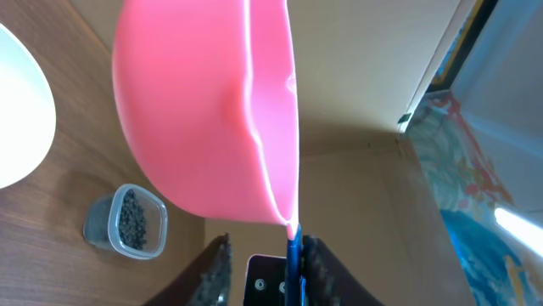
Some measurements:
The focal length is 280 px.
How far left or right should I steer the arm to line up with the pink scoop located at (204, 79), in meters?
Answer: left by 0.017 meters
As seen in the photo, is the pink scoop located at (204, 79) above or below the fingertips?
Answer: above
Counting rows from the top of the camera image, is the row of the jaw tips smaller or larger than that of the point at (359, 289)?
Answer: smaller
